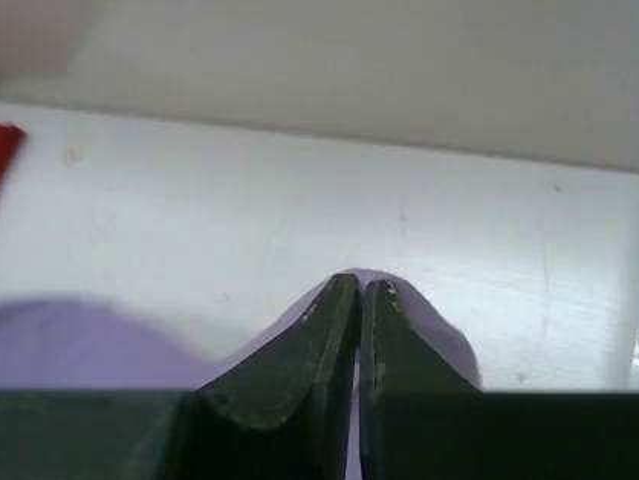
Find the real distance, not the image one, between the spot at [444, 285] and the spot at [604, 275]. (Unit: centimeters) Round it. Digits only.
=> 13
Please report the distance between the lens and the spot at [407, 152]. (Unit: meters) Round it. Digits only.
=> 0.54
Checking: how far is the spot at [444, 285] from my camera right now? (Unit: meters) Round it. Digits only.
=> 0.49
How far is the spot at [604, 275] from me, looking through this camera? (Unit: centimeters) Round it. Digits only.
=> 44
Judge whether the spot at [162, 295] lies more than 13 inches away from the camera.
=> Yes.
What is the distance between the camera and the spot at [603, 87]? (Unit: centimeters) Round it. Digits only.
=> 37
